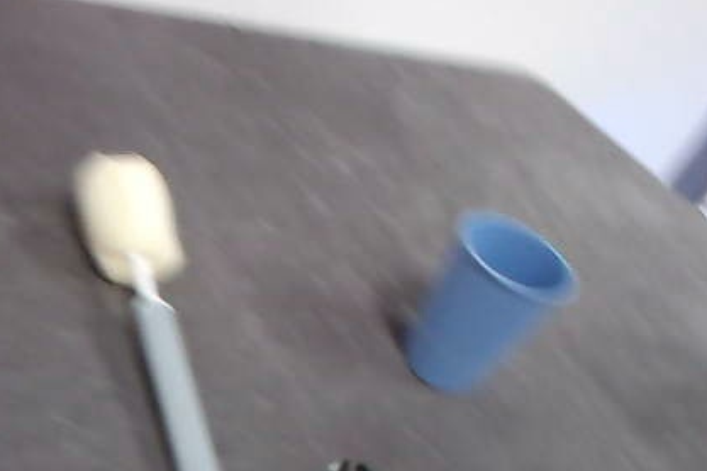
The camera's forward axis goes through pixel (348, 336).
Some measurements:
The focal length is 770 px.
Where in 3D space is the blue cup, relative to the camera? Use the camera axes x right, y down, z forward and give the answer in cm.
(10.0, -2.5, 45.4)
